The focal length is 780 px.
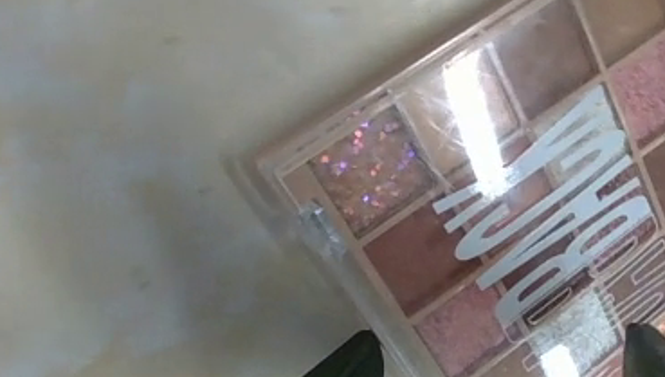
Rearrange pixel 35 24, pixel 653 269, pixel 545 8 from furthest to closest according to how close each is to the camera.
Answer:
pixel 653 269, pixel 545 8, pixel 35 24

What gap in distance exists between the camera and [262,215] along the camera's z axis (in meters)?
0.140

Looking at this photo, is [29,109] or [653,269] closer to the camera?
[29,109]

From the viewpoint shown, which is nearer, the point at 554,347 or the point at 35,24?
the point at 35,24

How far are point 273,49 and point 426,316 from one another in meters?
0.059

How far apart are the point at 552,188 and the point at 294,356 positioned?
6.0cm

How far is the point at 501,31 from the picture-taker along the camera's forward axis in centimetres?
14.4

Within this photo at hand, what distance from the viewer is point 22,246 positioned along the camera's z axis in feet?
0.429

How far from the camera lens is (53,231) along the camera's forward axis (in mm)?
132

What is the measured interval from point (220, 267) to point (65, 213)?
25mm

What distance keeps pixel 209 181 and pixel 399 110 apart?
0.114 feet

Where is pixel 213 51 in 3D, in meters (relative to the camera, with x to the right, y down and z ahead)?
(-0.018, -0.021, 0.131)

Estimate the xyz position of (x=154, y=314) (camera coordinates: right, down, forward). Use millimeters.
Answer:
(-29, 22, 139)

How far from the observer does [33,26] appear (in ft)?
0.406

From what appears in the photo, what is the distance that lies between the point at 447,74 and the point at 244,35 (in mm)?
36

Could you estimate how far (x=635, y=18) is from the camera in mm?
150

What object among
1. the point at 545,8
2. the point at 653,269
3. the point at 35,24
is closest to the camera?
the point at 35,24

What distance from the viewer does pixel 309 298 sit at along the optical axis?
0.480ft

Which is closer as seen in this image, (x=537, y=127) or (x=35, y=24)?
(x=35, y=24)

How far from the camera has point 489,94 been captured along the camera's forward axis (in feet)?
0.478

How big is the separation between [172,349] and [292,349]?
0.021m

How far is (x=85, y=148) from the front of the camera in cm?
13.0

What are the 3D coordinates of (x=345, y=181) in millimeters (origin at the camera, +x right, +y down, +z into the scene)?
(3, -1, 142)
